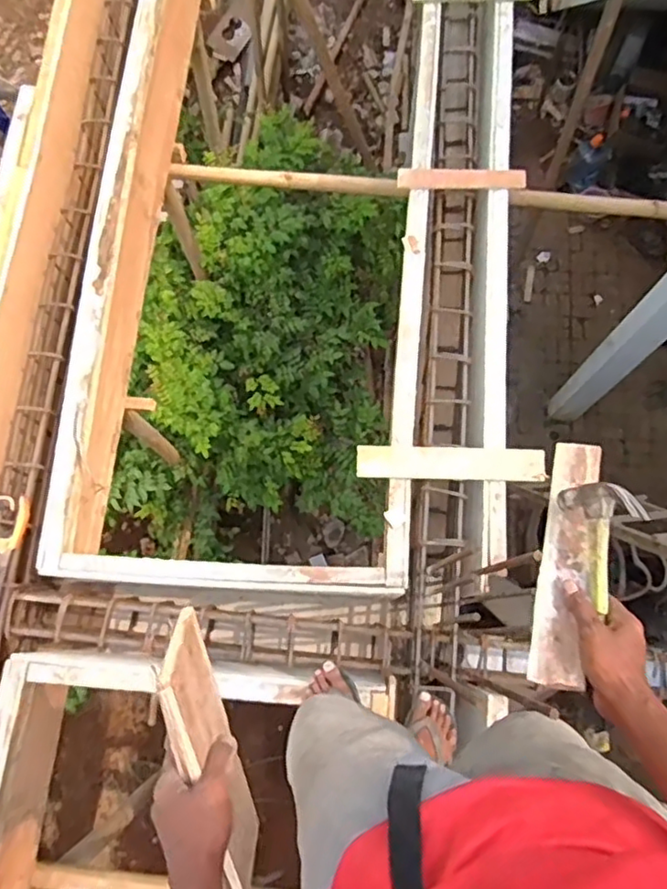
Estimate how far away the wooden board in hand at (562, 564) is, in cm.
75.7
